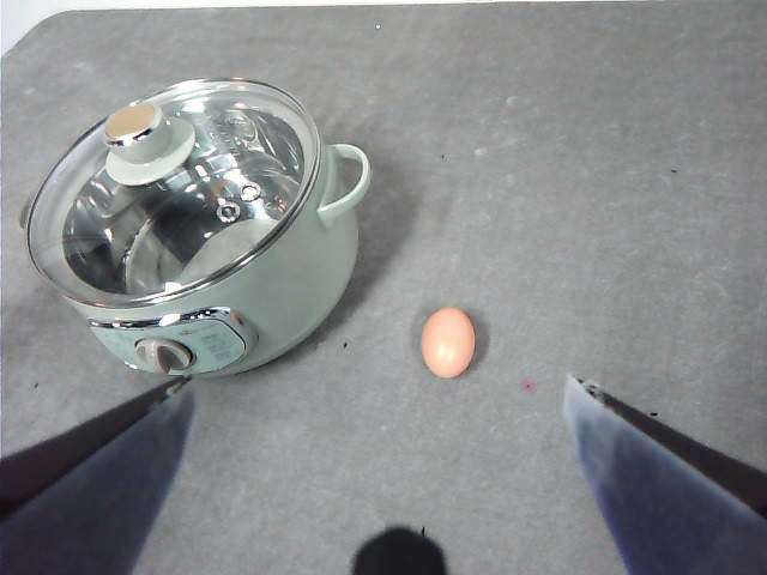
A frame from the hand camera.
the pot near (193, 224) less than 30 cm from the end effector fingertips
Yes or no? no
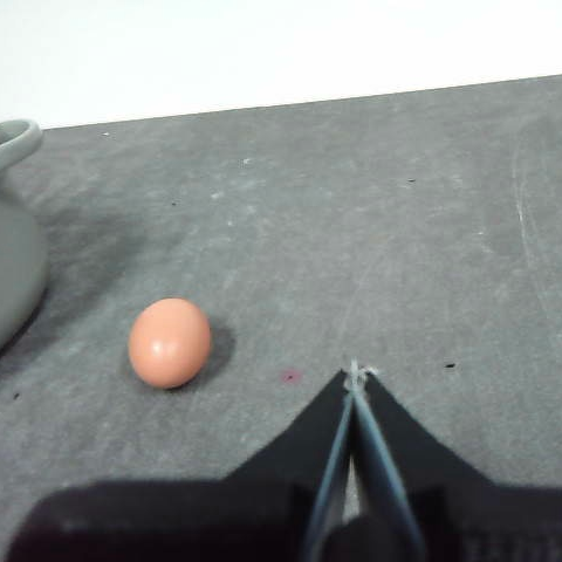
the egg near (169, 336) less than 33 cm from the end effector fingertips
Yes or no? yes
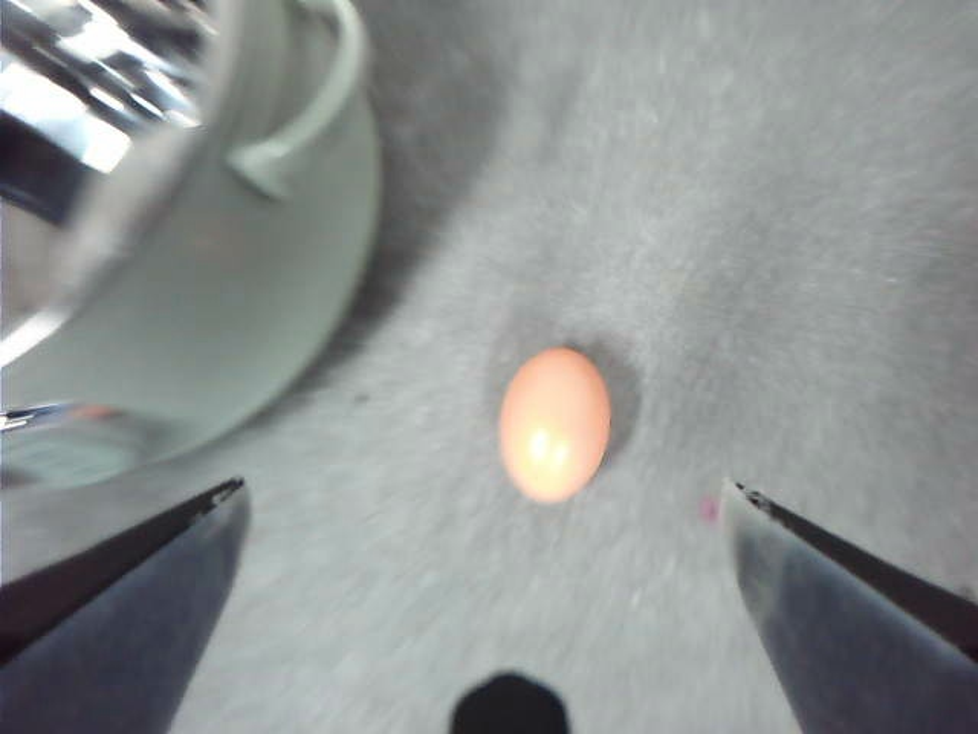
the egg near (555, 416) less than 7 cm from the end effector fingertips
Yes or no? no
